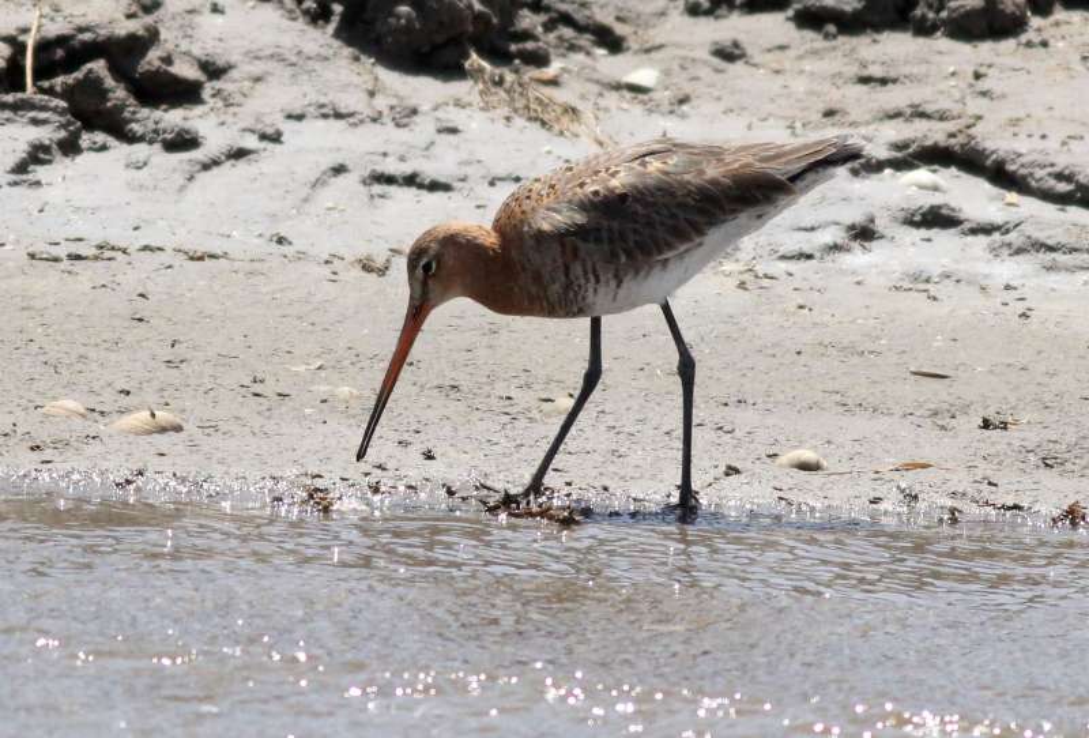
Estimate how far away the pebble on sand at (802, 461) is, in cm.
1324.2
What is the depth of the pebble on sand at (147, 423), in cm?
1318.7
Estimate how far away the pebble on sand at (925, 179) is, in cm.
1801.6
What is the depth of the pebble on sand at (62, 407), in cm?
1331.2
